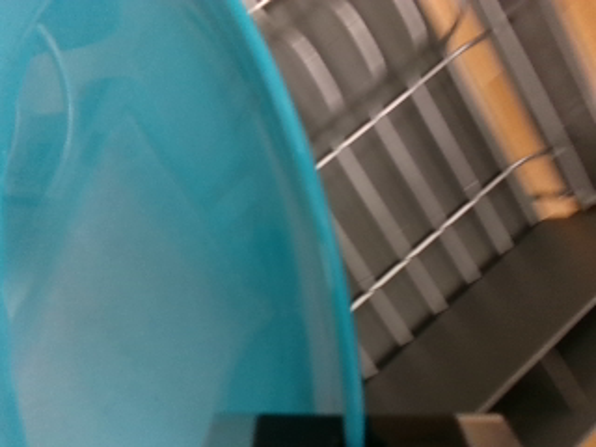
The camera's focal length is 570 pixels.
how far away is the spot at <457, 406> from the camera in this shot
Around 297 mm.
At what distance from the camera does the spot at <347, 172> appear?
355 mm.
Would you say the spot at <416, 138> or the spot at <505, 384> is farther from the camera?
The spot at <416, 138> is further.
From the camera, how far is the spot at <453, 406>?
298 mm, roughly.
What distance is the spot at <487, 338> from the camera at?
327 mm from the camera.
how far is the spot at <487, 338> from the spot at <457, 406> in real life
Close to 49 mm.
